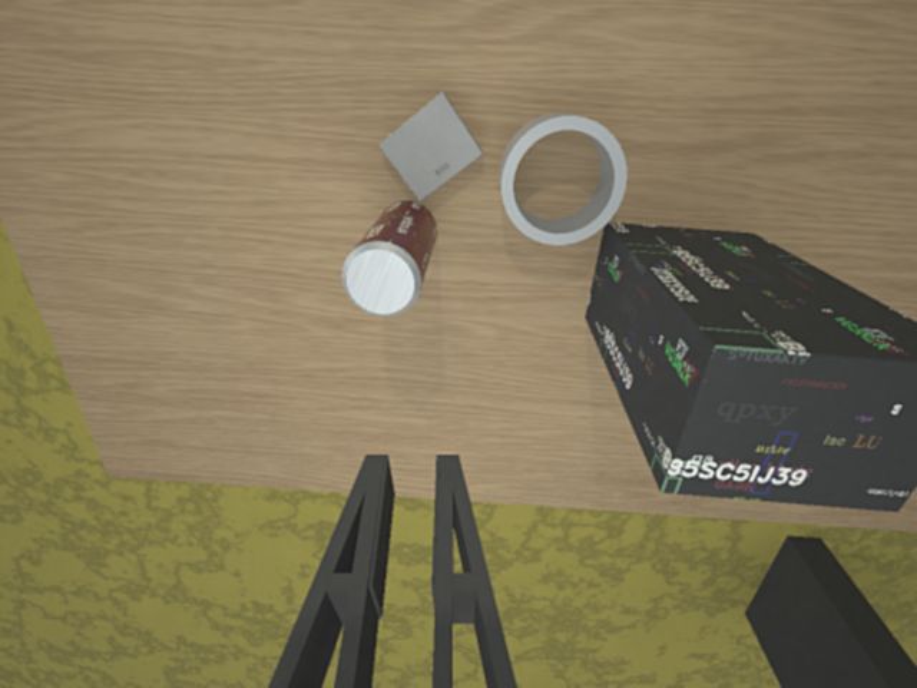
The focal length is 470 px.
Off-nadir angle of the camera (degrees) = 29
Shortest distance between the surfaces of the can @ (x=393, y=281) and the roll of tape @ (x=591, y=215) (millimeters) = 62
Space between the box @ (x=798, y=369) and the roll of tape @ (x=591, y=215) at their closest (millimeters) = 15
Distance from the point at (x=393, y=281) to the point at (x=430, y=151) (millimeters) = 133
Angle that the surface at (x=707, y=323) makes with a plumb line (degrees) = 0
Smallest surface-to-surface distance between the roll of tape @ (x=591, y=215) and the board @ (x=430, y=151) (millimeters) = 17
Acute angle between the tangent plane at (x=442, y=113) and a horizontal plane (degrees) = 0
